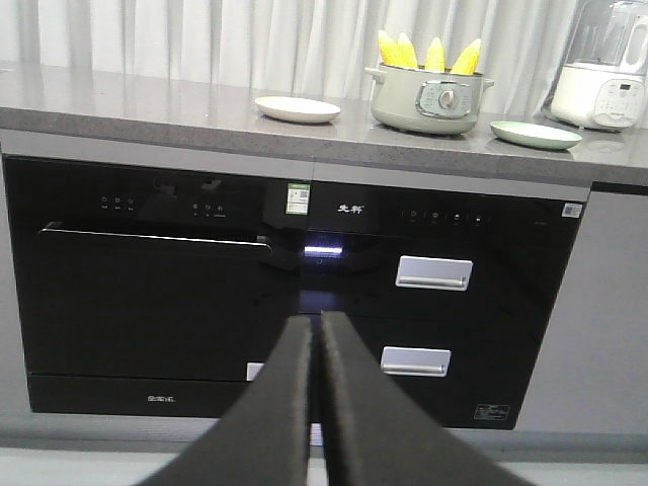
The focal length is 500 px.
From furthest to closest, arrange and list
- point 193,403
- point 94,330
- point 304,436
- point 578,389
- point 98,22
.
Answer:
point 98,22
point 578,389
point 193,403
point 94,330
point 304,436

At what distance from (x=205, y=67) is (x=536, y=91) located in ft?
3.48

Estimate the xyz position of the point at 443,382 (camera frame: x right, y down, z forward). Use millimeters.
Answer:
(318, 395, 1248)

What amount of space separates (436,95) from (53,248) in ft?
2.83

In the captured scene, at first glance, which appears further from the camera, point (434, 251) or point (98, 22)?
point (98, 22)

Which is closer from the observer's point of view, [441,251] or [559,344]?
[441,251]

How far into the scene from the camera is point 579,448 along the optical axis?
1.41 metres

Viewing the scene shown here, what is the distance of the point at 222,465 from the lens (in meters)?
0.06

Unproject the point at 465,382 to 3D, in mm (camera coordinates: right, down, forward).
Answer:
(371, 396, 1251)

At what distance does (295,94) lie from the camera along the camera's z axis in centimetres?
155.0

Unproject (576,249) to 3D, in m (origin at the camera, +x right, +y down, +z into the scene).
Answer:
(0.585, 0.061, 1.136)

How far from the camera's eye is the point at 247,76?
154.7 centimetres

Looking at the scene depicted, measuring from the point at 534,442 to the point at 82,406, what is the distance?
3.840 feet

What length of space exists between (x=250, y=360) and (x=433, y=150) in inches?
24.74

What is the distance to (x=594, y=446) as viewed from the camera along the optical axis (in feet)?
4.64

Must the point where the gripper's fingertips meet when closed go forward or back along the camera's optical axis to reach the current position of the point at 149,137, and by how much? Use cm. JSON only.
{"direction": "forward", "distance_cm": 83.6}

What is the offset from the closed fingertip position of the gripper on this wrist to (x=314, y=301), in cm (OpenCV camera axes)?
(-0.2, 14.7, 100.4)

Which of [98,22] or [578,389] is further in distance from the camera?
[98,22]

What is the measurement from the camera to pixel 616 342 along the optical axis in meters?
1.24

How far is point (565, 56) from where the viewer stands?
1586 mm

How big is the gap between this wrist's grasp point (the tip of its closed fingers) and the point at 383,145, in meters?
0.91

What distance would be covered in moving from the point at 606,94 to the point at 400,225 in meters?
0.76

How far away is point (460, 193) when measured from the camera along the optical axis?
1046 millimetres

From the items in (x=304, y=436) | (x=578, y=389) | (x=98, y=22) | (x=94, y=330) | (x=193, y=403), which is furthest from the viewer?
(x=98, y=22)

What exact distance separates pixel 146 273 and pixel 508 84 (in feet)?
4.13

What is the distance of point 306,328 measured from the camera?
11.0cm

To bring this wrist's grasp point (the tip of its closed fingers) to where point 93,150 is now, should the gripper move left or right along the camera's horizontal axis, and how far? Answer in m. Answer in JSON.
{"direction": "left", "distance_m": 0.421}
